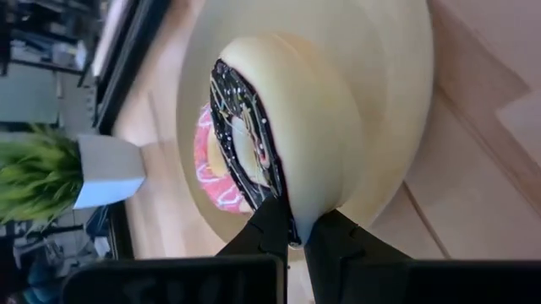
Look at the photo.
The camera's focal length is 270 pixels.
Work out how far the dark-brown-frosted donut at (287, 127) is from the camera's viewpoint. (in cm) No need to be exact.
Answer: 8 cm
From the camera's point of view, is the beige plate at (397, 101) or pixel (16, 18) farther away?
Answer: pixel (16, 18)
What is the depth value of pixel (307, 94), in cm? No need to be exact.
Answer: 9 cm
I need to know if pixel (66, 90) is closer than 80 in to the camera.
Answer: nope
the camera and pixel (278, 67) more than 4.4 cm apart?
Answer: yep
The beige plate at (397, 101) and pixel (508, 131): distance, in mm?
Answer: 44 mm
